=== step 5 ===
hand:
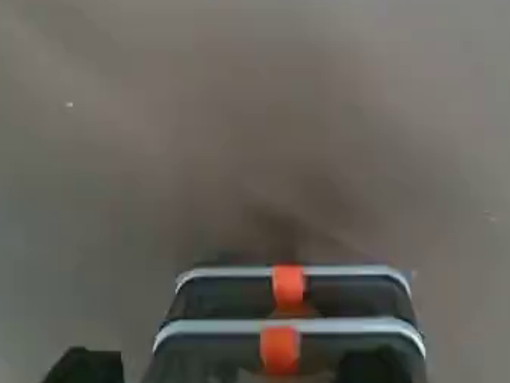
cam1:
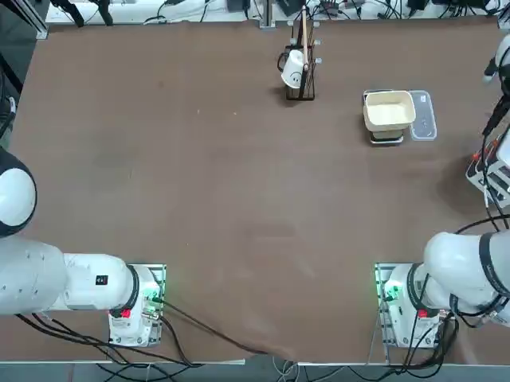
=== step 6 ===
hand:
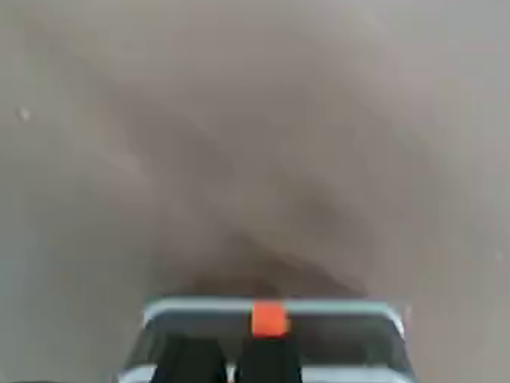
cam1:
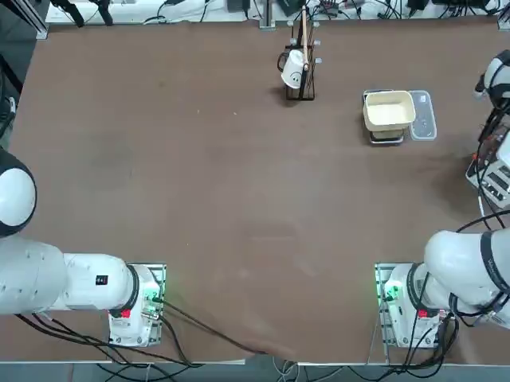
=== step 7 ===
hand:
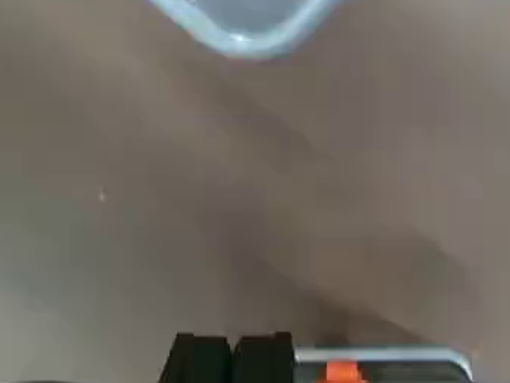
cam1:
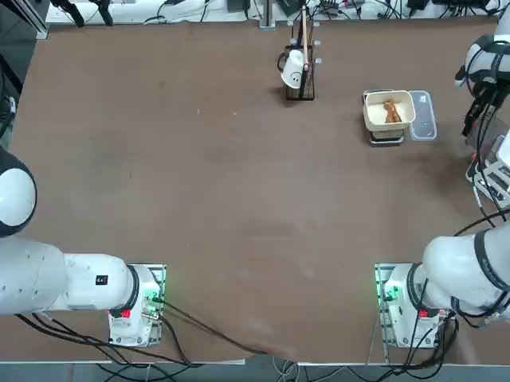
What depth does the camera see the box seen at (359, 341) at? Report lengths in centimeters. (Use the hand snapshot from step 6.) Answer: Approx. 26.8 centimetres
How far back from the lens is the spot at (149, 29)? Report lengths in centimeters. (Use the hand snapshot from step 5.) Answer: Approx. 28.3 centimetres
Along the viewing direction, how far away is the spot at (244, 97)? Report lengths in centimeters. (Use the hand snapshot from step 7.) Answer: Approx. 24.8 centimetres
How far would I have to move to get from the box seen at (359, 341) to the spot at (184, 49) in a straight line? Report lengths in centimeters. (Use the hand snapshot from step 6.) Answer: Approx. 15.2 centimetres
